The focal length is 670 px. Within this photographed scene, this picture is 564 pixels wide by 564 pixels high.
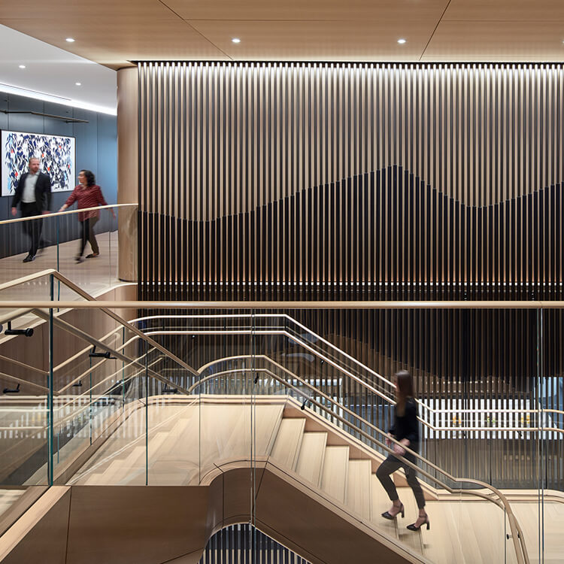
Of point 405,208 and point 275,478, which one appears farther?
point 405,208

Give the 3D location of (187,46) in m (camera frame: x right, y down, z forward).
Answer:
(-1.15, -2.86, 8.12)

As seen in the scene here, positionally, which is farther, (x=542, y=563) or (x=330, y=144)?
(x=330, y=144)

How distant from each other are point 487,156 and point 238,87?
3484 mm

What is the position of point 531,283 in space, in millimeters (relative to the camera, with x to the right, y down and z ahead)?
(3368, 15, 9039)

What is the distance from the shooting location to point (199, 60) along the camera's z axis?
890 centimetres

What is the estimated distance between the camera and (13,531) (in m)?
3.08

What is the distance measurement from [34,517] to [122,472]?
0.47 m

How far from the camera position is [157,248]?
9.30 metres

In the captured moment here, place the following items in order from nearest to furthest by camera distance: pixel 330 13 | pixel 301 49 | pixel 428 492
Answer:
pixel 428 492, pixel 330 13, pixel 301 49

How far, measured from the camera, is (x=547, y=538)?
3.18 meters

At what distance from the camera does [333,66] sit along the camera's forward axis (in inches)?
354

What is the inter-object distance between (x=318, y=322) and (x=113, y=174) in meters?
15.0

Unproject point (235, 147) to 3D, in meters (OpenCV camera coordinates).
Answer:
(-0.63, -1.85, 9.15)

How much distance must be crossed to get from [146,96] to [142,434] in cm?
663

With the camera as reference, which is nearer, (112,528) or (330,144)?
(112,528)

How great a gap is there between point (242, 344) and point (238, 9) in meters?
4.47

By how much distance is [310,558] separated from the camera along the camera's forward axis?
340cm

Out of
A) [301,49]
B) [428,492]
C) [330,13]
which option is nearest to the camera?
[428,492]

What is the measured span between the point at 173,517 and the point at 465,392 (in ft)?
5.21

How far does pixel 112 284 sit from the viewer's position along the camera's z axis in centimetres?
887

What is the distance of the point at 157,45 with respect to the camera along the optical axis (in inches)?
320

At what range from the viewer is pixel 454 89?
895 centimetres
